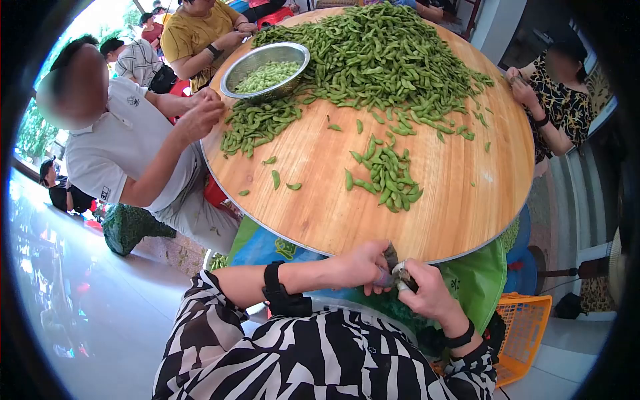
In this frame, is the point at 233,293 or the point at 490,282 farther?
the point at 490,282

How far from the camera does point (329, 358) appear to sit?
0.176m

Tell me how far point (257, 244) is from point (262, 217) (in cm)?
12.8

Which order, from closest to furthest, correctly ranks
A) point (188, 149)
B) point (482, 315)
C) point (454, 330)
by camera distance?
point (454, 330) → point (482, 315) → point (188, 149)

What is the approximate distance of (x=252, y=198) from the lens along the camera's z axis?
40.9 centimetres

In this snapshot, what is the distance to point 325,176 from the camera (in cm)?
40.3

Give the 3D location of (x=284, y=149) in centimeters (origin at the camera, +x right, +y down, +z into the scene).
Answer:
(-8.2, -12.9, 43.0)

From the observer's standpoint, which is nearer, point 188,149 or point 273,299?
point 273,299

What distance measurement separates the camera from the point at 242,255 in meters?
0.486

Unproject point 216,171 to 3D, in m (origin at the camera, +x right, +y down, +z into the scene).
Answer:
(-0.252, -0.089, 0.440)

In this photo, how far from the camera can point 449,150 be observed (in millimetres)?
392

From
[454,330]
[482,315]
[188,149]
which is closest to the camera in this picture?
[454,330]

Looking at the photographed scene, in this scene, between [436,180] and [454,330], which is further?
[436,180]

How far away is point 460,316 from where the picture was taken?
239 mm

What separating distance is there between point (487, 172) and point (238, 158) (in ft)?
1.942

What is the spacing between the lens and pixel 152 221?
3.417 feet

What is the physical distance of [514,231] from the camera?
0.647m

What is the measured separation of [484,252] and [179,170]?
94.4 cm

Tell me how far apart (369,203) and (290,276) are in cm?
20.1

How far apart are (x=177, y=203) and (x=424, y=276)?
2.528 feet

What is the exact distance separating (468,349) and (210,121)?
70.3 cm

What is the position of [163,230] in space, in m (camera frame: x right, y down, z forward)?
(-1.123, 0.153, 1.120)

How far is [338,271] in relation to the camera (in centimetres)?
26.5
